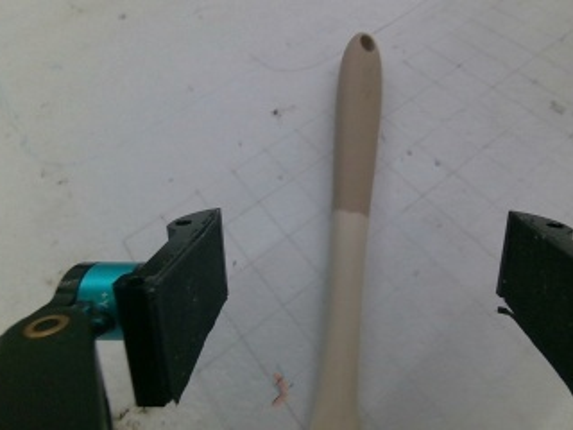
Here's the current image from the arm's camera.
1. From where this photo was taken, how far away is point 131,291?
6.9 cm
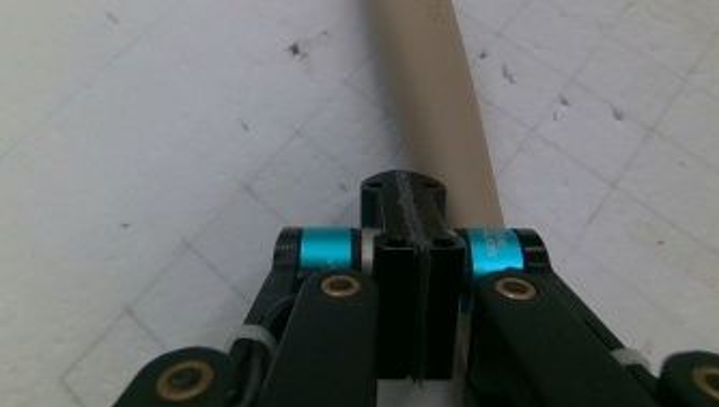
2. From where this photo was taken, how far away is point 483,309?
6.8 cm
